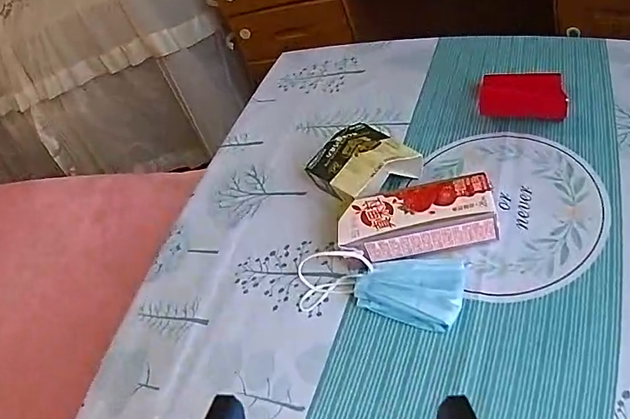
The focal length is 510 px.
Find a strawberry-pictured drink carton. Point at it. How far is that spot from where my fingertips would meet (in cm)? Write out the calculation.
Where the fingertips would meet: at (343, 415), depth: about 12.9 cm
Strawberry-pictured drink carton: at (421, 217), depth: about 42.0 cm
Forward = object depth - fingertip depth = 42.0 - 12.9 = 29.1 cm
Right of the fingertips: about 6.7 cm
Down from the fingertips: about -8.4 cm
Total distance = sqrt(forward^2 + right^2 + down^2) = sqrt(29.1^2 + 6.7^2 + (-8.4)^2) = 31.0 cm
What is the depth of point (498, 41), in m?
0.606
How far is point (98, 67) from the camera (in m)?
1.325
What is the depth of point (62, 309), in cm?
76.7
